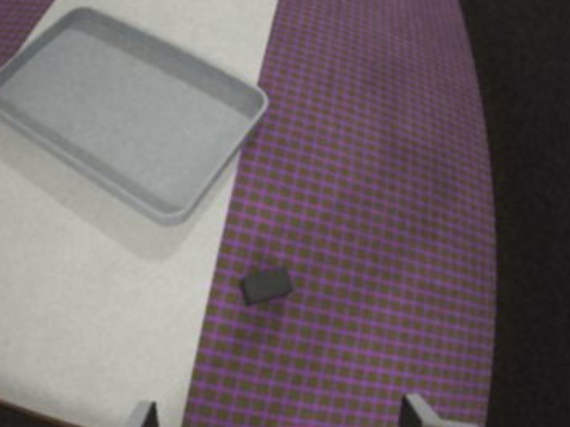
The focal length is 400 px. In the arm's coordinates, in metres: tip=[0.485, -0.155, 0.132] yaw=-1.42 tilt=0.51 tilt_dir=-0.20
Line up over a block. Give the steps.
Block: at (265, 286)
Where the gripper would land: (229, 396)
Gap right in the picture ≈ 0.028 m
Gap up in the picture ≈ 0.093 m
Picture right, in the arm's axes = (cos(yaw), sin(yaw)) = (cos(-1.42), sin(-1.42)) = (0.150, -0.989)
Picture up, in the arm's axes = (-sin(yaw), cos(yaw)) = (0.989, 0.150)
Move = gap right × picture right + gap up × picture up = 0.028 × (0.150, -0.989) + 0.093 × (0.989, 0.150) = (0.096, -0.014) m
Goal = tip + move = (0.485, -0.155) + (0.096, -0.014) = (0.581, -0.169) m
Length of the move = √(0.096² + (-0.014)²) = 0.097 m
Lined up to begin with (within 0.02 m)? 0.097 ≥ 0.02, so no
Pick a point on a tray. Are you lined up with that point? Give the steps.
Tray: at (127, 111)
Where the gripper would land: (229, 396)
Gap right in the picture ≈ -0.110 m
Gap up in the picture ≈ 0.282 m
Picture right, in the arm's axes = (cos(yaw), sin(yaw)) = (cos(-1.42), sin(-1.42)) = (0.150, -0.989)
Picture up, in the arm's axes = (-sin(yaw), cos(yaw)) = (0.989, 0.150)
Move = gap right × picture right + gap up × picture up = -0.110 × (0.150, -0.989) + 0.282 × (0.989, 0.150) = (0.262, 0.151) m
Goal = tip + move = (0.485, -0.155) + (0.262, 0.151) = (0.747, -0.004) m
Length of the move = √(0.262² + 0.151²) = 0.302 m
Lined up (within 0.02 m)? 0.302 ≥ 0.02, so no
